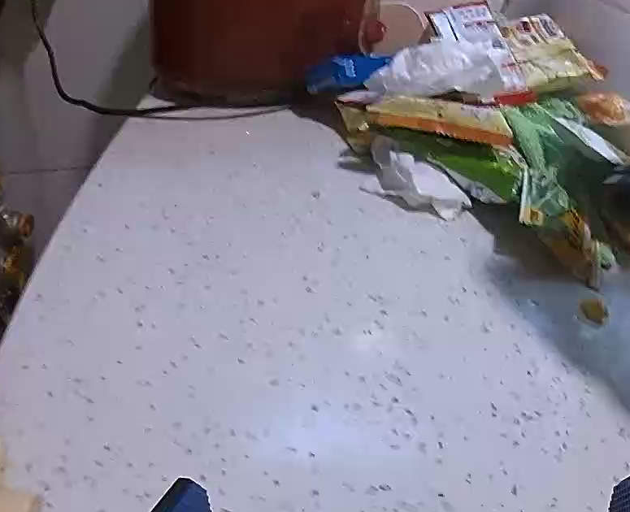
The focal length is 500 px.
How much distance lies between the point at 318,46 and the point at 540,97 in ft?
0.629

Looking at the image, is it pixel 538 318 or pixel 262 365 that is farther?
pixel 538 318

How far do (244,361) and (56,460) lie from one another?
0.094 metres

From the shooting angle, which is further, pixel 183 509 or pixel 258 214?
pixel 258 214

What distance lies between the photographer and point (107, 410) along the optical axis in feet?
0.626

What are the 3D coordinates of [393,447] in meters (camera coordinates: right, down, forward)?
(0.030, 0.076, 0.188)

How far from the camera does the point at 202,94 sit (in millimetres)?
427

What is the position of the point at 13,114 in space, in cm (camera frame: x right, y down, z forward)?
(-44.6, -22.3, 61.6)

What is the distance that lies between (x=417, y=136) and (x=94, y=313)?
0.748 ft

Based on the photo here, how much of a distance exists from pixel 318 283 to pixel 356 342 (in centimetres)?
4.4

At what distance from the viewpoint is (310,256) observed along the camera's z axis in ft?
0.909

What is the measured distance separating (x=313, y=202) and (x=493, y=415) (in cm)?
17.6

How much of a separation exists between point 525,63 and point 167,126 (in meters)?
0.300

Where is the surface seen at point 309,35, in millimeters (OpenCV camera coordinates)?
(-12, -186, 395)

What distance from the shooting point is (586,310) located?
10.31 inches

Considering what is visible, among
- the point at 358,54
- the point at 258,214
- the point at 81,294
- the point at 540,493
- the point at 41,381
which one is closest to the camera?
the point at 540,493

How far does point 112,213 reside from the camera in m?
0.297

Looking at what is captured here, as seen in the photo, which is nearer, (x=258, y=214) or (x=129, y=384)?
(x=129, y=384)

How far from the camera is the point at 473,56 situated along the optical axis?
1.023 ft

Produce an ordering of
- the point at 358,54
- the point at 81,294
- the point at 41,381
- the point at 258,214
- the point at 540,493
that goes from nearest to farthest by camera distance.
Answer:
the point at 540,493, the point at 41,381, the point at 81,294, the point at 258,214, the point at 358,54

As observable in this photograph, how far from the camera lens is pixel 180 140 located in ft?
1.245

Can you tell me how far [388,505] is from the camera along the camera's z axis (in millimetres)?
168

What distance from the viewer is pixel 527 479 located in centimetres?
17.7
